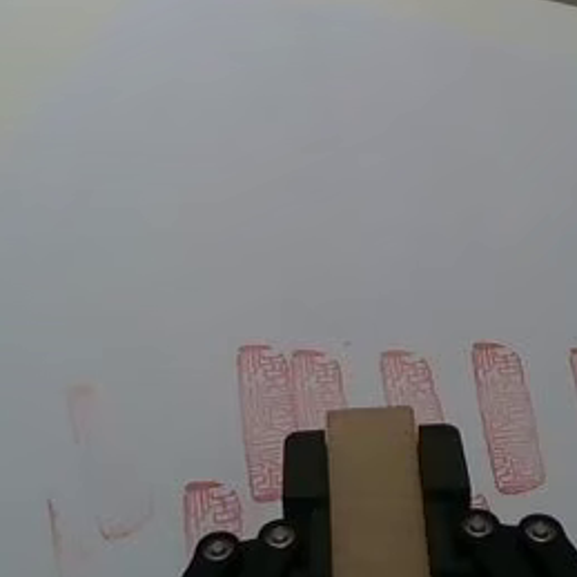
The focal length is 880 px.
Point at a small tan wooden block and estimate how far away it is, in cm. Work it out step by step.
Pixel: (375, 471)
Edges: (331, 523), (422, 520)
Span in the image = √((422 - 331)² + (523 - 520)²) = 91 px
Physical span ≈ 1.6 cm
Distance = focal length · physical span / span in the image = 880 · 1.6 / 91 = 15.5 cm
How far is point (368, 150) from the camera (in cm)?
27.3
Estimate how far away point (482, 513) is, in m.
0.15
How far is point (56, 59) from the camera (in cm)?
29.4
